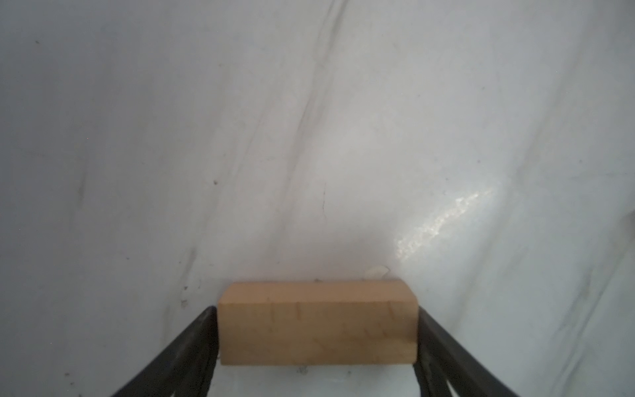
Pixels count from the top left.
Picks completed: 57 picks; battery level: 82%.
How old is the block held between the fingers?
Can't tell from the photo.
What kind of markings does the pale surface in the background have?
It has faint grey streaks running diagonally, with a few small dark specks.
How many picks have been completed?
57 picks have been completed.
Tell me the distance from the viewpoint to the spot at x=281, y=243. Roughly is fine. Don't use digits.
Ten centimetres.
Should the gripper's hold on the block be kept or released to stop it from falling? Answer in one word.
Kept
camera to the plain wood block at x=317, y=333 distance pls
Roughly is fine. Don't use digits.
Eight centimetres.
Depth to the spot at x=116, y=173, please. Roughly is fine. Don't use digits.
Nine centimetres.
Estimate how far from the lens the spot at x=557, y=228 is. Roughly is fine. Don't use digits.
Nine centimetres.
